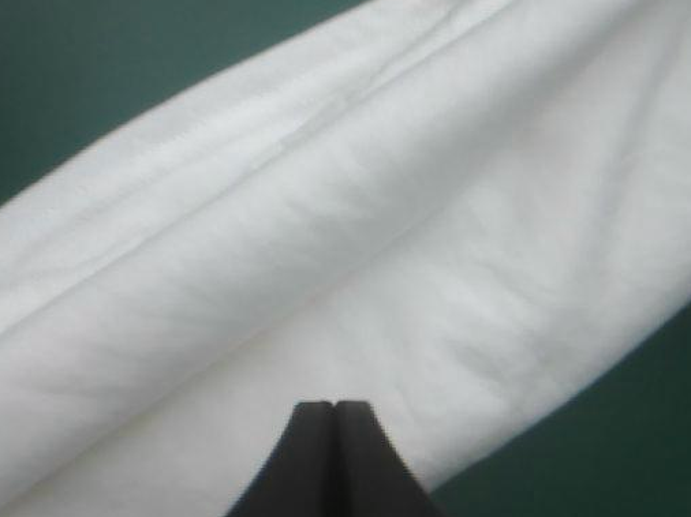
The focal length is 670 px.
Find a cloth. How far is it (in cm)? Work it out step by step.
Location: (429, 210)
Opposite edges: (221, 72), (421, 479)
Size in pixels = √((421 - 221)² + (479 - 72)²) = 453 px
Real size ≈ 13.5 cm
Depth = focal length × real size / size in pixels = 670 × 13.5 / 453 = 20.0 cm
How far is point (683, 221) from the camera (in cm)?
20.1
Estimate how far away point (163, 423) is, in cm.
19.7
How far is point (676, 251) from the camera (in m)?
0.20
